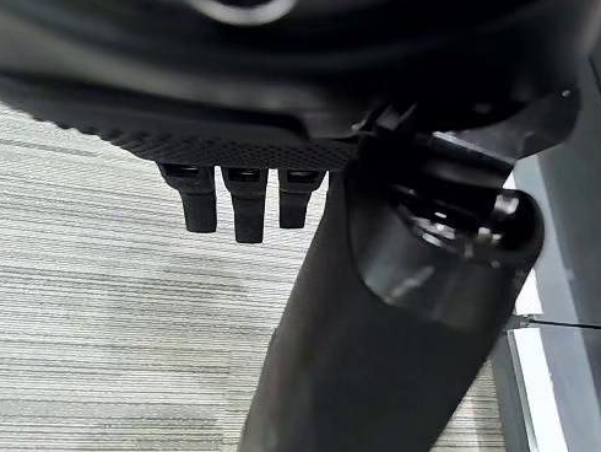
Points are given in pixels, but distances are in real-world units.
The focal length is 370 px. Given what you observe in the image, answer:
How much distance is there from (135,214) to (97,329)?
198mm

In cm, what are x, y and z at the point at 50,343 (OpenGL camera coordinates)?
(-36.8, -17.3, -54.3)

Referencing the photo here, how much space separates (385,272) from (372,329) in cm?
1.3

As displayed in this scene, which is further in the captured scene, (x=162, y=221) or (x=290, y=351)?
(x=162, y=221)

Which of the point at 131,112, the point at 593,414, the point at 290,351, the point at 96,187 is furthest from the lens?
the point at 96,187

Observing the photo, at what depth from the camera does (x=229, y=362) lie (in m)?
0.600

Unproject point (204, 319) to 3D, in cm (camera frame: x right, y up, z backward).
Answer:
(-16.0, -15.6, -61.3)

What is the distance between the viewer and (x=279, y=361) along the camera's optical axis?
0.314 ft

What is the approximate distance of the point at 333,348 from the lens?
3.14 inches

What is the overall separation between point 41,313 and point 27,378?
0.299 feet

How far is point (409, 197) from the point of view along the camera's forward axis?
0.069m

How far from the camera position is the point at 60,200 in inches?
24.55

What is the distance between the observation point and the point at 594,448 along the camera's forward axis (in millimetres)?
516

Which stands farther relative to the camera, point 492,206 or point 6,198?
point 6,198

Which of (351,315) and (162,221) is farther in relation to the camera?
(162,221)

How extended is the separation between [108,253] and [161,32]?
64.0 centimetres

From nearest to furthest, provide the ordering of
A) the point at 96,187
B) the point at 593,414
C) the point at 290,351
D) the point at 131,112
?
the point at 131,112, the point at 290,351, the point at 593,414, the point at 96,187

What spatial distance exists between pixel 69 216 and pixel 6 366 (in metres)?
0.238

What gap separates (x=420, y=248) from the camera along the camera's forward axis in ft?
0.212

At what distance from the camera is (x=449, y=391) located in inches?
2.91

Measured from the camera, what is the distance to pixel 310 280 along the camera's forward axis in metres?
0.085

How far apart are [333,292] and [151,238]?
24.47 inches

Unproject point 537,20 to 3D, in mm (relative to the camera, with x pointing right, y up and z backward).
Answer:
(32, 28, -51)
